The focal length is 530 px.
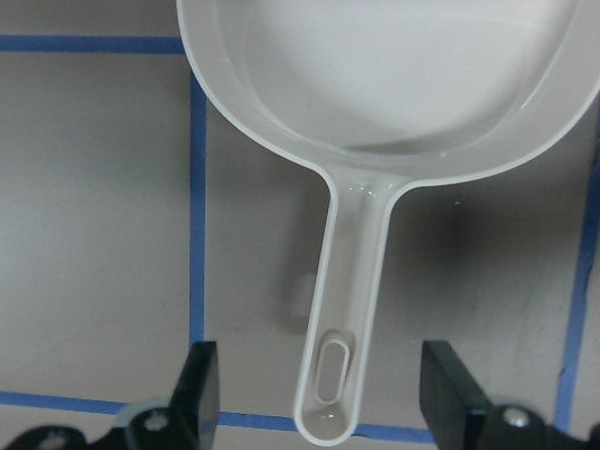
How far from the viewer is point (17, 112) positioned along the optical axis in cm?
32.7

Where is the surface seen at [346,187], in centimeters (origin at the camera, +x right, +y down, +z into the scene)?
(2.4, -1.9, 27.0)

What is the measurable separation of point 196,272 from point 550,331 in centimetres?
22.2

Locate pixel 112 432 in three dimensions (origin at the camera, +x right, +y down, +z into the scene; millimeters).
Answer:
(-39, 43, 108)

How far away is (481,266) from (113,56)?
257 mm

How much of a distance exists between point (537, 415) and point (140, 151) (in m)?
0.277

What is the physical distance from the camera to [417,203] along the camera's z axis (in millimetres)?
321

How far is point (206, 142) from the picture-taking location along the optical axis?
0.322 meters

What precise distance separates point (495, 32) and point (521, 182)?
0.285 ft

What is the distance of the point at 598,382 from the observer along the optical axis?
1.080ft

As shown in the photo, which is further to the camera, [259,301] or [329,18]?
[259,301]

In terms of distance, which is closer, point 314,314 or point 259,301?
point 314,314

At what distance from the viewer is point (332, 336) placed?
0.853 ft

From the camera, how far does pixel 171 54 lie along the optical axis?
0.317m

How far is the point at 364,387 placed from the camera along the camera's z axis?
338mm

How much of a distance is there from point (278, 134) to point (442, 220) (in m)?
0.112

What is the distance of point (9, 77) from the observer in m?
0.324

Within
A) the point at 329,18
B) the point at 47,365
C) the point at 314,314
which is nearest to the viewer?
the point at 314,314

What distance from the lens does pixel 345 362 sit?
25.6 cm

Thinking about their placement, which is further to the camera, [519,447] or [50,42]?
[50,42]

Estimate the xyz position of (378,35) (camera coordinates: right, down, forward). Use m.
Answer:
(0.045, -0.108, 0.305)

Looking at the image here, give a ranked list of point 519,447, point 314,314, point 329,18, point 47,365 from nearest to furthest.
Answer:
point 519,447, point 314,314, point 329,18, point 47,365
